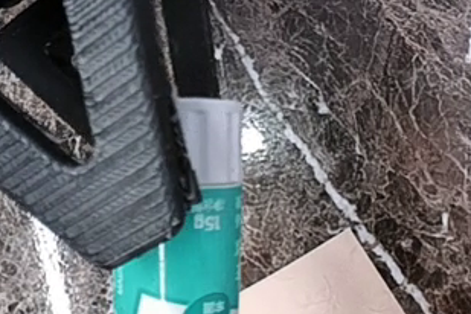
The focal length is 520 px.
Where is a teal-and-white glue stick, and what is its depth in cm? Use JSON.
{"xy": [177, 293], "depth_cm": 8.0}
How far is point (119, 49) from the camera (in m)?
0.070
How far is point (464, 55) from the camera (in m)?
0.291
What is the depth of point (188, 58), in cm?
11.9
